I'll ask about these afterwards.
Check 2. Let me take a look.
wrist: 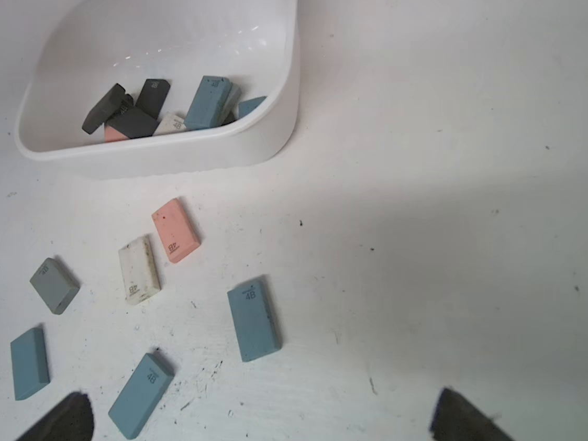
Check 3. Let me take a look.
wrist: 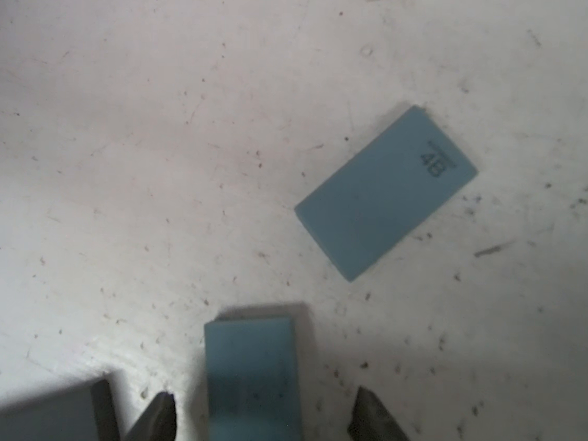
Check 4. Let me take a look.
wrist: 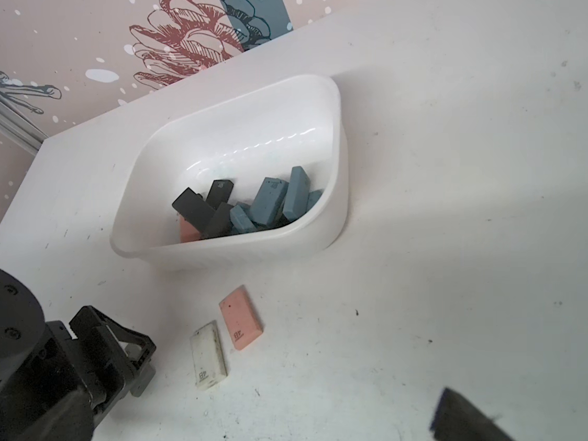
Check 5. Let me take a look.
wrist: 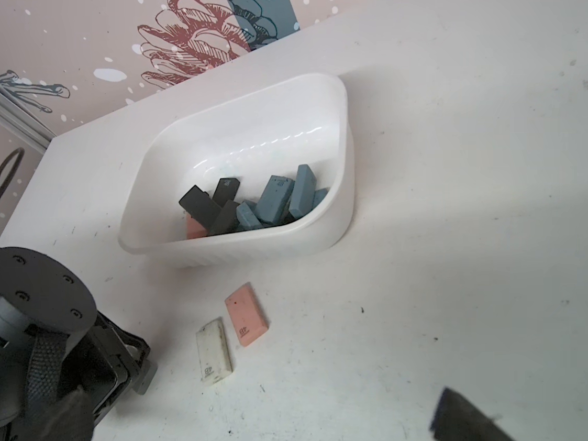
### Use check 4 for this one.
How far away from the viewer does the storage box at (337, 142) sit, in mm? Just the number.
274

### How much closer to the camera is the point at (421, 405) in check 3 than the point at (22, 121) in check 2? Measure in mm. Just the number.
176

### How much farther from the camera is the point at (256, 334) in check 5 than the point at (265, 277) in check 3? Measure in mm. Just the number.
190

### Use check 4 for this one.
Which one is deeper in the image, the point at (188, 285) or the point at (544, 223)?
point at (188, 285)

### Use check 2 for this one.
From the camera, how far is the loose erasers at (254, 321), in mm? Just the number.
233

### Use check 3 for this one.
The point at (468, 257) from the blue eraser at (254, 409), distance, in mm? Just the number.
71

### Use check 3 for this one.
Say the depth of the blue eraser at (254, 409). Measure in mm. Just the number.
95

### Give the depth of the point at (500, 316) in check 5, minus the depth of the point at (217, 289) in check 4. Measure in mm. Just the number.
-99

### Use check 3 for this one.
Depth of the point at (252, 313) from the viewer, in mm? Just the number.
107

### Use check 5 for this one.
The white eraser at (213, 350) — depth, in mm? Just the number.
303

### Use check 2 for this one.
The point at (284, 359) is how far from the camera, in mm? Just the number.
230

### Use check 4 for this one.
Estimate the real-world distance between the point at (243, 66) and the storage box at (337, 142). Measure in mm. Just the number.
301

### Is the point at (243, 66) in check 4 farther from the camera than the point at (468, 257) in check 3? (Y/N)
Y

